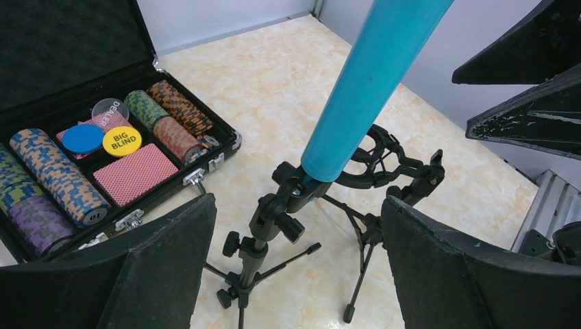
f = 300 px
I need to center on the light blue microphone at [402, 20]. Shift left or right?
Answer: Right.
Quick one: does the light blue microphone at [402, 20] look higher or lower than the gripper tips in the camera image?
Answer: Higher.
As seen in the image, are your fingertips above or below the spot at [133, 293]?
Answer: Above.
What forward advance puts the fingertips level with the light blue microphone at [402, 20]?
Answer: 5.9 cm.
